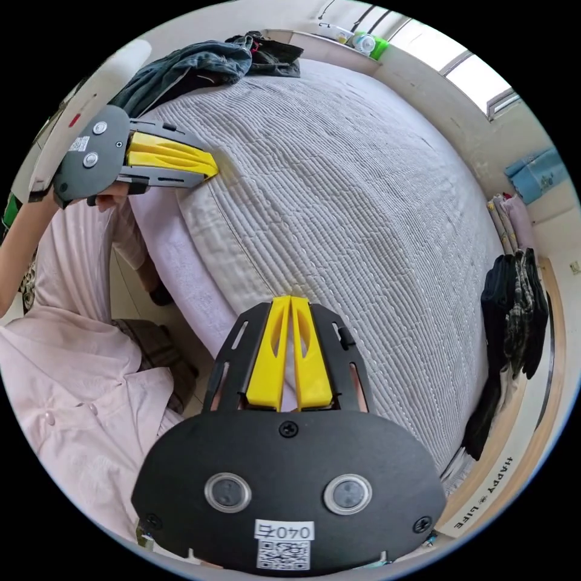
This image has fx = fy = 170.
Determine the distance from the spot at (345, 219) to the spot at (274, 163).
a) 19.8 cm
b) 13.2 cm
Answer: b) 13.2 cm
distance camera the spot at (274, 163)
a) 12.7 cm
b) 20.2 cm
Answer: b) 20.2 cm
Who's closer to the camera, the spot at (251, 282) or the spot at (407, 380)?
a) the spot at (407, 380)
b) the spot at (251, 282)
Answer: b) the spot at (251, 282)
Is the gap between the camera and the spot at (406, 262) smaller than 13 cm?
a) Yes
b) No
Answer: b) No
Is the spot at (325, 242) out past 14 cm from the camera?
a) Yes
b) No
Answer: a) Yes
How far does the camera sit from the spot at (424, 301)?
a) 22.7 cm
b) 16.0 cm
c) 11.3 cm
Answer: a) 22.7 cm
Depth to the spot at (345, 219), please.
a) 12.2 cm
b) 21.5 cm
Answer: b) 21.5 cm
